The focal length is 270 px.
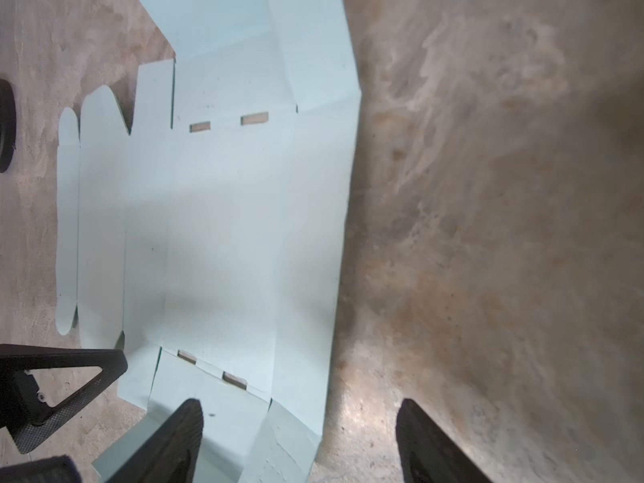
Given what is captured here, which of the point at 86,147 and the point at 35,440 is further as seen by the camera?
the point at 86,147

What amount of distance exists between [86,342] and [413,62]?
33.2 centimetres

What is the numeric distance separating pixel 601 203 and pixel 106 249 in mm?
308

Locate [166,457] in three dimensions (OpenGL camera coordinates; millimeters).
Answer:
(-40, -51, -61)

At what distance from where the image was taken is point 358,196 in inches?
5.12

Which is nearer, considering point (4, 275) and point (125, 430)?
point (125, 430)

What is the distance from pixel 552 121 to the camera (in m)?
0.103

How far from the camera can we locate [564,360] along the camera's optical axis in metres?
0.099

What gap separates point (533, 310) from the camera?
10.3 centimetres

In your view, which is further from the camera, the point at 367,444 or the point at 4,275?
the point at 4,275

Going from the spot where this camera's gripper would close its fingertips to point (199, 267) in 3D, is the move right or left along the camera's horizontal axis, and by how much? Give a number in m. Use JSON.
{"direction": "left", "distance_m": 0.070}

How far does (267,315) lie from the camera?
147 millimetres

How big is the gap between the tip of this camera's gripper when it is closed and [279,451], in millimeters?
63

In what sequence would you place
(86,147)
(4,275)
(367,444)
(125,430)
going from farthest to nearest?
(4,275) → (86,147) → (125,430) → (367,444)

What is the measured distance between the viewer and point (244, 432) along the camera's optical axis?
15.3 centimetres

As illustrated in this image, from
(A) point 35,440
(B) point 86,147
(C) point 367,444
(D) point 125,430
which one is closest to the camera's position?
(C) point 367,444

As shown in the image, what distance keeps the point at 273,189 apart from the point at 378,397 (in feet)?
0.360

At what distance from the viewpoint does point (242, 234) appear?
15.6 centimetres

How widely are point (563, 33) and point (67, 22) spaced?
1.281ft

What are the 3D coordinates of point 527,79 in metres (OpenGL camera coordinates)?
(0.070, 0.052, -0.107)

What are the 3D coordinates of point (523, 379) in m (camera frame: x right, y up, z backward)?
(0.072, -0.047, -0.103)

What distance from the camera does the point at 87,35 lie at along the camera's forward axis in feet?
0.784

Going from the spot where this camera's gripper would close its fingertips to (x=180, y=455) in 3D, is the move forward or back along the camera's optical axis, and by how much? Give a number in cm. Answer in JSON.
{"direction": "back", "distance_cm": 2.2}

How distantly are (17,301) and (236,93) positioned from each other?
1.401 ft

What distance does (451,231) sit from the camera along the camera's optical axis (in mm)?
114

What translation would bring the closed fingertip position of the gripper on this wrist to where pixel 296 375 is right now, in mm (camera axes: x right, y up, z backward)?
(-3, -10, -48)

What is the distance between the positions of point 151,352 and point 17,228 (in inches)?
12.36
